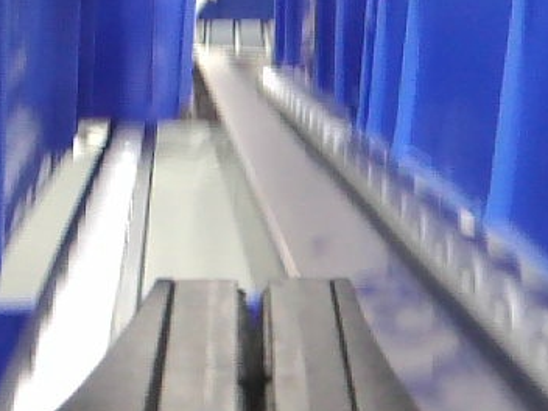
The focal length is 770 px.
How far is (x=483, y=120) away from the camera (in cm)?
35.4

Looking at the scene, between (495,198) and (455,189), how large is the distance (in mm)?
47

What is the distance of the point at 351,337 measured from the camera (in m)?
0.09

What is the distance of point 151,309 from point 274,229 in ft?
0.98

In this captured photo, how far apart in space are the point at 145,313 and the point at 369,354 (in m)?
0.03

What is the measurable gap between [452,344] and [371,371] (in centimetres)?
20.9

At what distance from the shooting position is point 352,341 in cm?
9.3

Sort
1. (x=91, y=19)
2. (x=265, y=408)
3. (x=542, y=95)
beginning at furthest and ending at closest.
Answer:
1. (x=91, y=19)
2. (x=542, y=95)
3. (x=265, y=408)

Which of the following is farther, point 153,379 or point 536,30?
point 536,30

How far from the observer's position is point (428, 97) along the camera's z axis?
1.390ft

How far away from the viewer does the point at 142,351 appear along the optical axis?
90 millimetres

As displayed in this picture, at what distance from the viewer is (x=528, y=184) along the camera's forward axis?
0.32m

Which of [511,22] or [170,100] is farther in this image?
[170,100]

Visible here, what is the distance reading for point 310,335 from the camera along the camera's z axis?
0.304 feet

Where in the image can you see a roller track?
(442, 237)

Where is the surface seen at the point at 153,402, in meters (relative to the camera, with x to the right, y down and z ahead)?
(-0.012, 0.020, 0.081)

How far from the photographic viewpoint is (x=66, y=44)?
1.525 feet

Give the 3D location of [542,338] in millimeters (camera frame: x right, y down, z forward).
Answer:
(92, 45, 281)
